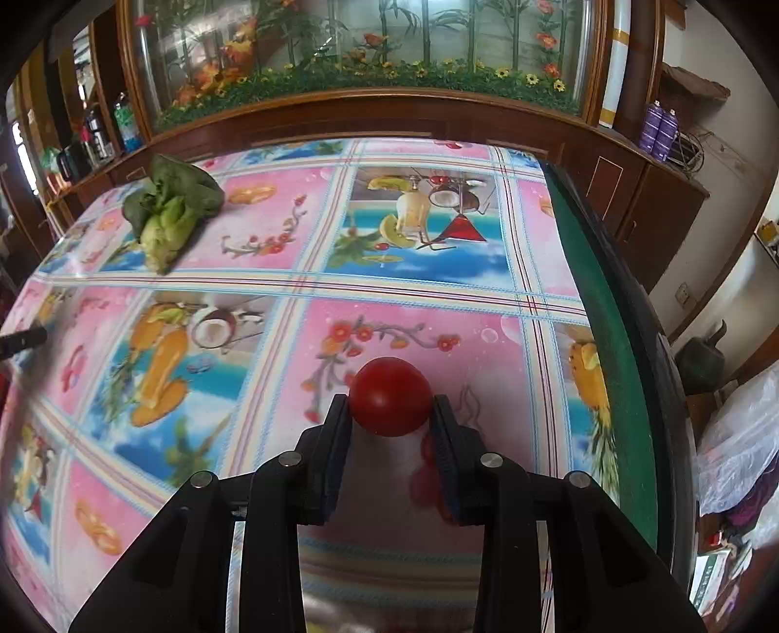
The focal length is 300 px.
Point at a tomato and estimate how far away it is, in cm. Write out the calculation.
Pixel: (390, 399)
Opposite edges: (360, 369), (419, 427)
Apparent size = √((419 - 360)² + (427 - 369)²) = 83 px
True size ≈ 3.2 cm
Depth = focal length · true size / apparent size = 300 · 3.2 / 83 = 11.6 cm
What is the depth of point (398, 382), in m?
0.108
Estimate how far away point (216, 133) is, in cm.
83.1
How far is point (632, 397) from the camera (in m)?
0.125
